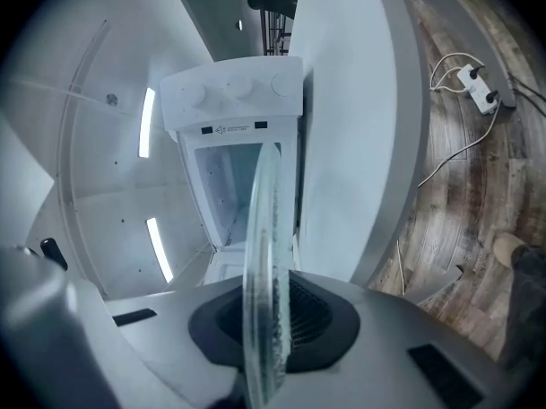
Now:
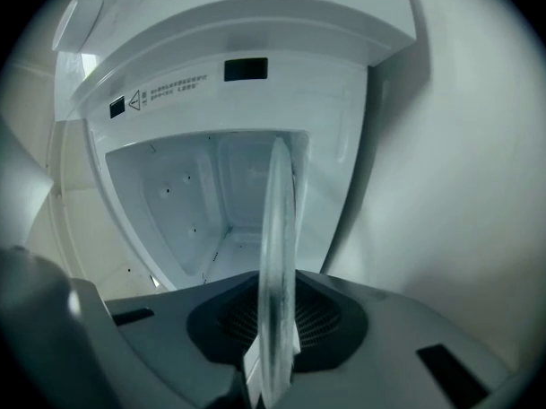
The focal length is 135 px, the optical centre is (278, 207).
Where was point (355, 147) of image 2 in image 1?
[295, 145]
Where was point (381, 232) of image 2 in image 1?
[309, 172]
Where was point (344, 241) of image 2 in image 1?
[304, 184]
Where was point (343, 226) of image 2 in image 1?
[303, 178]
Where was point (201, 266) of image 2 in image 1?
[227, 224]
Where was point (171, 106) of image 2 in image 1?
[236, 134]
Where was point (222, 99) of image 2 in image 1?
[254, 133]
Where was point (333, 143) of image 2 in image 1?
[288, 144]
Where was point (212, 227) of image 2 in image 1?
[231, 201]
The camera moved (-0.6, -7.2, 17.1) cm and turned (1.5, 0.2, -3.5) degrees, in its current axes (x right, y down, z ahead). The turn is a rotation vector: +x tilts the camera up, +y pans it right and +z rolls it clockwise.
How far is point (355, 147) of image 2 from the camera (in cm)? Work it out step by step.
Same point in image 1: (295, 145)
Lens distortion: too large to triangulate
Depth by eye: about 6.9 cm
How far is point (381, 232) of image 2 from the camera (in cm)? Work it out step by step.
Same point in image 1: (309, 172)
Lens distortion: too large to triangulate
Depth by eye: about 7.5 cm
